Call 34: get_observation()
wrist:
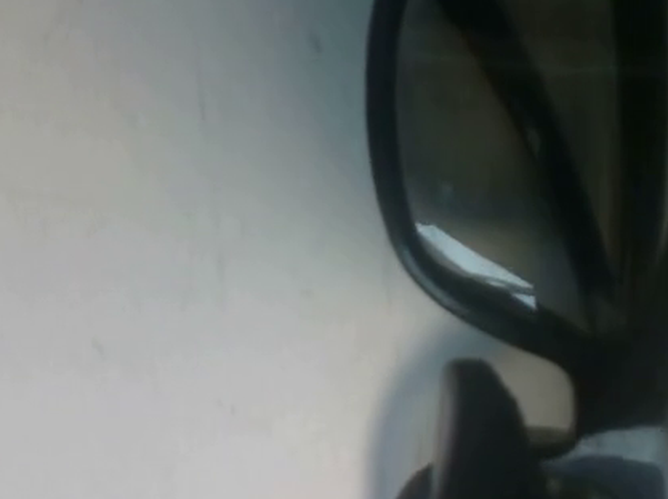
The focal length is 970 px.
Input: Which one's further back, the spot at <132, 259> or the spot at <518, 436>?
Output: the spot at <132, 259>
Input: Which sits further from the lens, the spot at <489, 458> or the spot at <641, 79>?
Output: the spot at <641, 79>
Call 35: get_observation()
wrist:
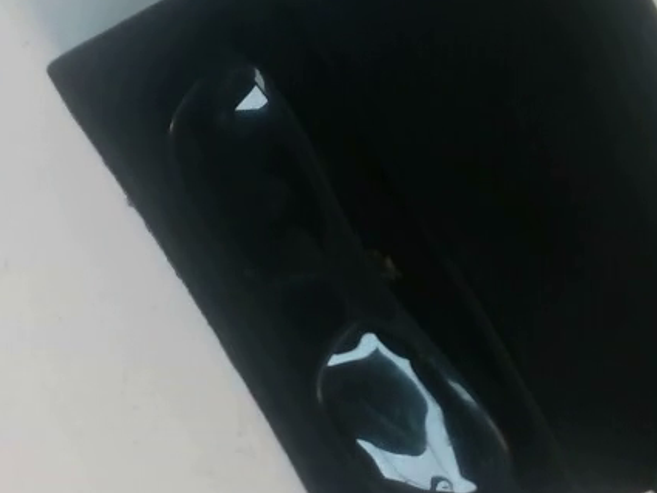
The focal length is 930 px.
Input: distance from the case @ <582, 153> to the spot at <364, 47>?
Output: about 0.061 metres
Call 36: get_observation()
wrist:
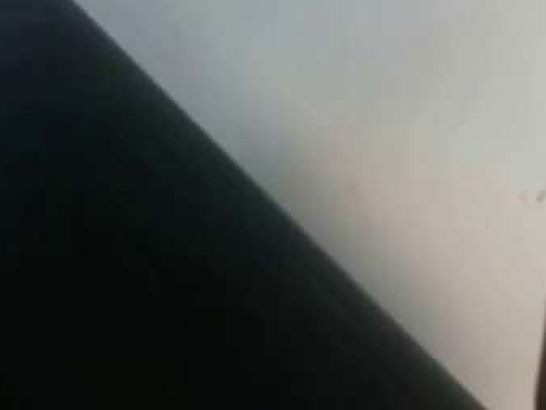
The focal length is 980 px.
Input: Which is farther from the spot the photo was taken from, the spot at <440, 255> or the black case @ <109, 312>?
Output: the spot at <440, 255>
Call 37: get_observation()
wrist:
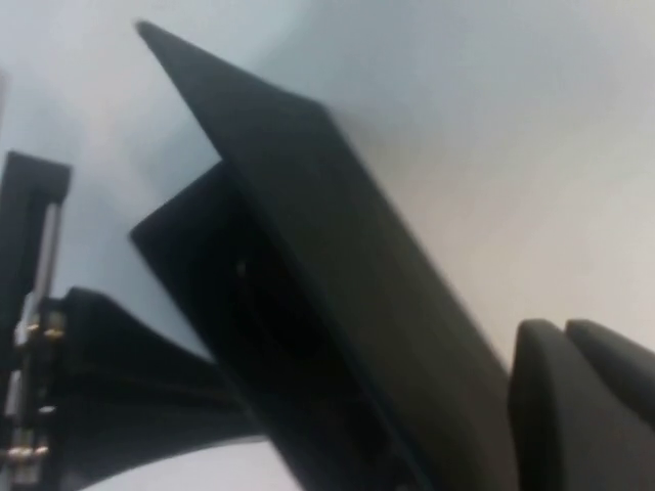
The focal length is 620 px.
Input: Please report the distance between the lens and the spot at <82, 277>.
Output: about 0.250 metres
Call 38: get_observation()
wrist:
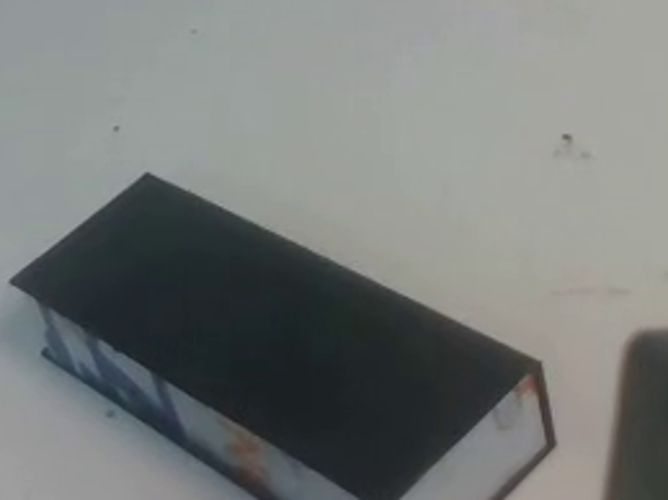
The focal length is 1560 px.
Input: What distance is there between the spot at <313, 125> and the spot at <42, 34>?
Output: about 0.165 metres
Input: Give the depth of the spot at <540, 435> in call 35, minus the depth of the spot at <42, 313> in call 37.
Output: 0.059 metres
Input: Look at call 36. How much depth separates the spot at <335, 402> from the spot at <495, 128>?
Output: about 0.046 metres
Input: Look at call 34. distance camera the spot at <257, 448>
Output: about 0.171 metres
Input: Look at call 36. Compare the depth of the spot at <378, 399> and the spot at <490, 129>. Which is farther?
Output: the spot at <490, 129>
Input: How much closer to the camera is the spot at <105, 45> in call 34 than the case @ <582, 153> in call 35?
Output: 0.084 metres
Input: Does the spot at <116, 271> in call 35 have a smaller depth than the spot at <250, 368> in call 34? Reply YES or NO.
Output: NO
